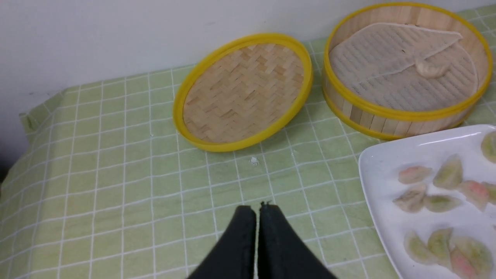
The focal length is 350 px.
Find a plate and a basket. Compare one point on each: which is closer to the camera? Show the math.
Plate: at (424, 149), depth ≈ 54.4 cm
Basket: at (241, 96), depth ≈ 63.5 cm
Depths: 54.4 < 63.5
Closer: plate
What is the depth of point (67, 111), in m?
0.692
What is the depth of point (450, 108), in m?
0.511
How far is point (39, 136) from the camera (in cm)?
66.7
